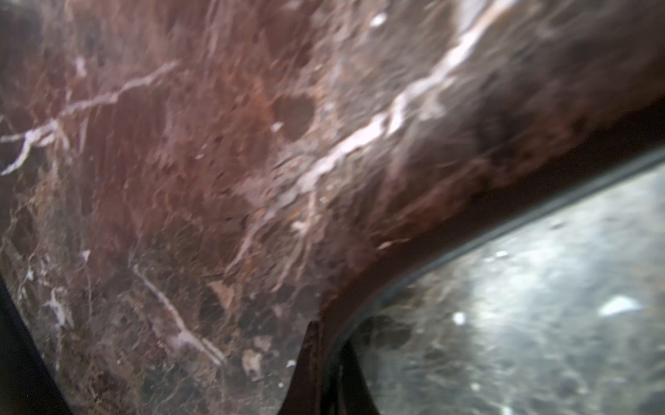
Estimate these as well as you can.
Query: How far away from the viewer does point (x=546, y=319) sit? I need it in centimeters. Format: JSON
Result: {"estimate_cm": 7.2}
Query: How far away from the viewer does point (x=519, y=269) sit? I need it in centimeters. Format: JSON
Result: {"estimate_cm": 7.1}
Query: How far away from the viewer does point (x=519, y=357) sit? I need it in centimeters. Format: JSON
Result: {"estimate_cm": 7.7}
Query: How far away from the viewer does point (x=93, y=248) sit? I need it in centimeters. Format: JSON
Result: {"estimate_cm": 13.7}
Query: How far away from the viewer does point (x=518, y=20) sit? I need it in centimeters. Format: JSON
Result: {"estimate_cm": 6.0}
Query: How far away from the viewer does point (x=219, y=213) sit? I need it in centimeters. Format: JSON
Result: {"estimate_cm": 10.3}
